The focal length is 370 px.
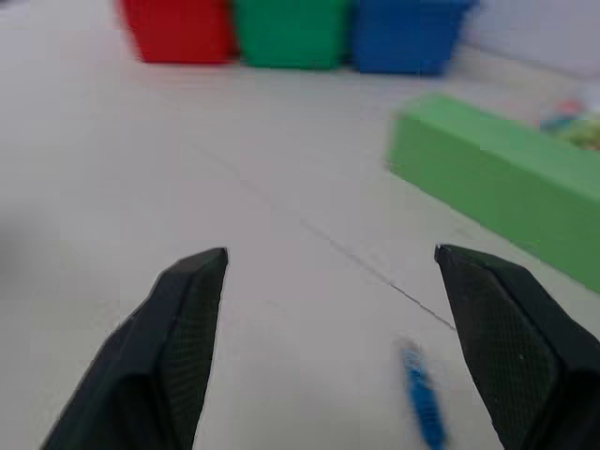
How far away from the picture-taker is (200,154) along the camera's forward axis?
0.299 m

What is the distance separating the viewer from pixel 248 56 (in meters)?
0.426

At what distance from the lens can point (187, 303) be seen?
2.72 inches

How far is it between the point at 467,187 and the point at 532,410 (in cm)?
21.2

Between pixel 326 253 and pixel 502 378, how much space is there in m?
0.158

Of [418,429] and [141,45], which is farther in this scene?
[141,45]

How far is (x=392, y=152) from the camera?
11.14 inches

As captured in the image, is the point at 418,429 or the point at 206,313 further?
the point at 418,429

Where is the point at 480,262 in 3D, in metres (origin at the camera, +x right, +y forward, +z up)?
(0.040, 0.079, -0.008)

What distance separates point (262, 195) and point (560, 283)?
198 mm

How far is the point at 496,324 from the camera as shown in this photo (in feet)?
0.236

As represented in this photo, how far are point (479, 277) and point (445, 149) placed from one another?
194mm

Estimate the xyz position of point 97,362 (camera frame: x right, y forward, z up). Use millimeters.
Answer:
(-33, 61, -23)

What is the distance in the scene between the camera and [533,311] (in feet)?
0.213

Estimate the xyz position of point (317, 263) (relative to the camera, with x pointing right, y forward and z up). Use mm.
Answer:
(13, 220, -23)

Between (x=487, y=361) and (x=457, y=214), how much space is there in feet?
0.678

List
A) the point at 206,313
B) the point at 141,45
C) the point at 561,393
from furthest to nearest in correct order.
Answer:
the point at 141,45, the point at 206,313, the point at 561,393

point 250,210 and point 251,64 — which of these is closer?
point 250,210

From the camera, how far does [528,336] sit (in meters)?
0.063

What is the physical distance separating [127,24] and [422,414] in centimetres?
43.5

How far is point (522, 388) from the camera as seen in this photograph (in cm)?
6.5

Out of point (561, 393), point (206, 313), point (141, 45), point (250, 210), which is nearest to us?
point (561, 393)

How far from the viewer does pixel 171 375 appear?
6.2 centimetres
